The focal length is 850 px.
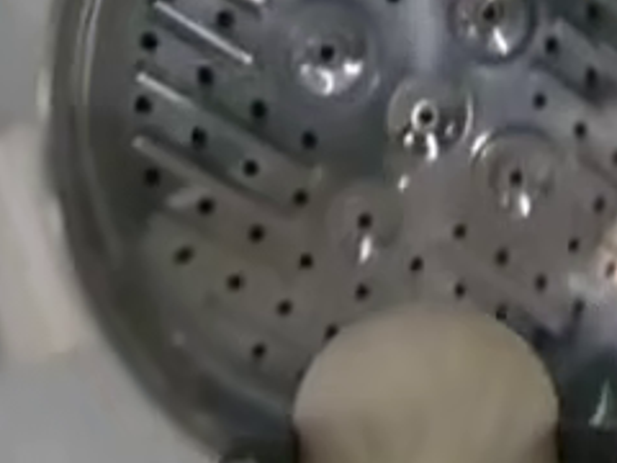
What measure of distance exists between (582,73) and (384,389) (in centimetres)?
20.2

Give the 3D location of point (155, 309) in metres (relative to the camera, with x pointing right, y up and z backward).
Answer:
(-0.056, -0.030, -0.327)

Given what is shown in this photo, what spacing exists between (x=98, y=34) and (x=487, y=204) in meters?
0.171

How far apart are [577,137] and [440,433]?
0.193 meters

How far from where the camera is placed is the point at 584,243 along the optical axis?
0.373 meters

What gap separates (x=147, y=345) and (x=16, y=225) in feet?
0.197

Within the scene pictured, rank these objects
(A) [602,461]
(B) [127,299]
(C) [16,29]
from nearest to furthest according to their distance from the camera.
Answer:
1. (A) [602,461]
2. (B) [127,299]
3. (C) [16,29]

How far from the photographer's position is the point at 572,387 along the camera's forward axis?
0.360 metres

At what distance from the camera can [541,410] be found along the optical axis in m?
0.228

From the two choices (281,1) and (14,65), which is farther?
(14,65)

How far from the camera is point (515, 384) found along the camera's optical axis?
22.8 centimetres

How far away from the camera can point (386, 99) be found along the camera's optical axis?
14.14 inches

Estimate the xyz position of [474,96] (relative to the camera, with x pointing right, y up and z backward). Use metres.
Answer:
(0.072, 0.058, -0.362)

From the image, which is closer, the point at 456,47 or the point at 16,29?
the point at 456,47

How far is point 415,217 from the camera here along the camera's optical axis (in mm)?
366

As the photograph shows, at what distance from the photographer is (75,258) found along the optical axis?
0.966 feet

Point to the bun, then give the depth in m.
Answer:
(430,415), 0.226 m

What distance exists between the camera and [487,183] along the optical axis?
0.367 m
